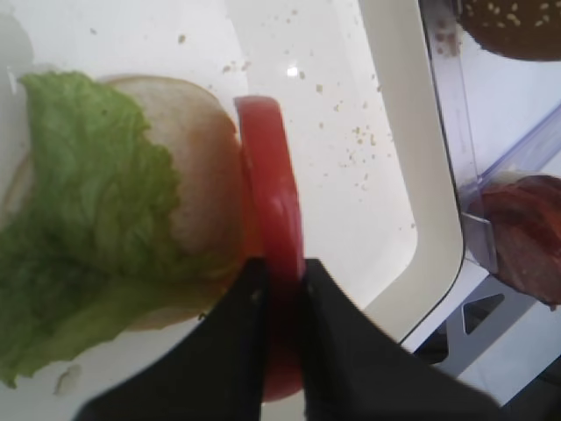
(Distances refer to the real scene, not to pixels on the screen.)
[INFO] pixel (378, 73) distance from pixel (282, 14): 5.7 cm
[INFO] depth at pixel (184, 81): 14.4 cm
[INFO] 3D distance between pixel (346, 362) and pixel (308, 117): 13.0 cm
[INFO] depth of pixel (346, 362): 6.8 cm
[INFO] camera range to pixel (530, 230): 21.8 cm
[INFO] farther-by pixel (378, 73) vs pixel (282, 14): 3.4 cm
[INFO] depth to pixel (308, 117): 18.4 cm
